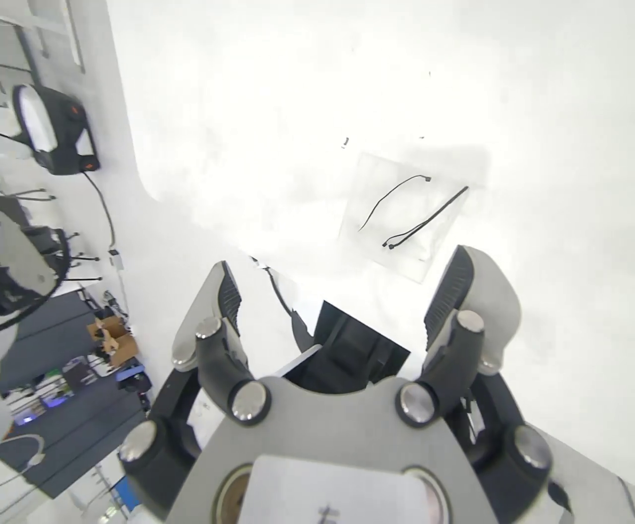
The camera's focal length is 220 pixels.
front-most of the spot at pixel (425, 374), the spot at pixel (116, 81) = spot at pixel (425, 374)
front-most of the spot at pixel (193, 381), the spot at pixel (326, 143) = spot at pixel (193, 381)
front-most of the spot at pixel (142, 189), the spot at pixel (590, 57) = spot at pixel (590, 57)
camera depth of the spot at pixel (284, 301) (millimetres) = 1403
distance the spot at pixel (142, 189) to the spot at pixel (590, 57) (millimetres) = 2531
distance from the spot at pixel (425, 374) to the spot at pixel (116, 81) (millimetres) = 2469
